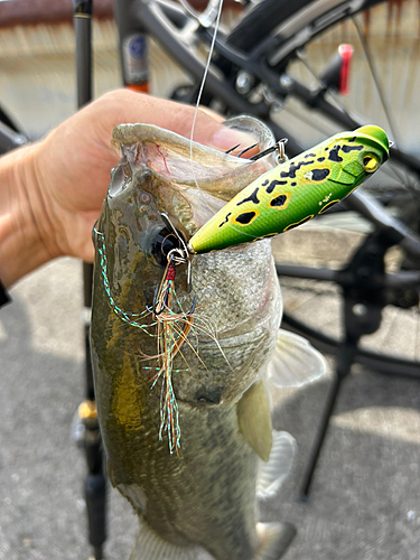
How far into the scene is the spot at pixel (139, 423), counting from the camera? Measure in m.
About 0.249 meters.
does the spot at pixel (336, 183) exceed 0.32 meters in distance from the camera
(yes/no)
No.
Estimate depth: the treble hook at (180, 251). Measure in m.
About 0.211 meters.
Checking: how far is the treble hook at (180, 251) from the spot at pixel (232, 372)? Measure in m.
About 0.058 meters.
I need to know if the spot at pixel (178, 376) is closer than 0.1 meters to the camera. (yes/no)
No.
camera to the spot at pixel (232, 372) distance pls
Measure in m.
About 0.247 meters.
